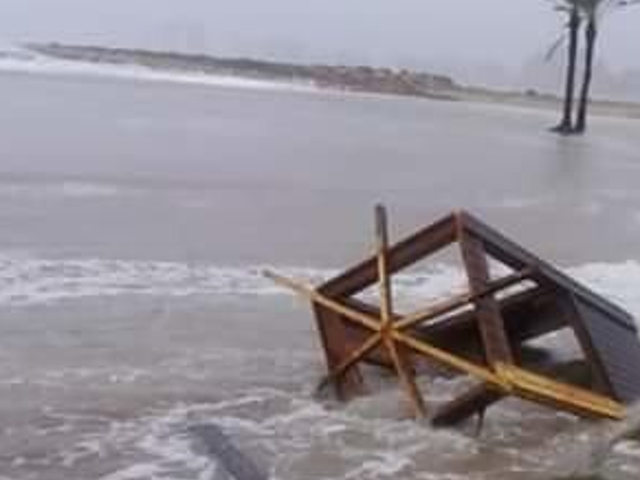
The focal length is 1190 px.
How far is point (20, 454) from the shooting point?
8.37m

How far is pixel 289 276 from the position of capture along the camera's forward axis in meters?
15.9

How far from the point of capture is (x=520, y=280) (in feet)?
31.1

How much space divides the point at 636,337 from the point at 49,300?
645cm

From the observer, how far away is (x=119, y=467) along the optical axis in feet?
26.8

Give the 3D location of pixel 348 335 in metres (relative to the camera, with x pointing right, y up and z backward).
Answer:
(0.26, -0.85, -10.60)

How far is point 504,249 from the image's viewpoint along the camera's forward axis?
9857mm

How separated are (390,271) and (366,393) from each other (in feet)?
3.50

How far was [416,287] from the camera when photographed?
613 inches

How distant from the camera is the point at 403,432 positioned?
29.8 feet

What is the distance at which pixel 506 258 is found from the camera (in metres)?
9.87

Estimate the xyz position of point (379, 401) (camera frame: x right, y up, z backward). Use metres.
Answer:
(0.49, -1.36, -9.97)

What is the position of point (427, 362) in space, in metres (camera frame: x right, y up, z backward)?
(1.01, -1.15, -11.19)

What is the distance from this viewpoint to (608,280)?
1669 cm
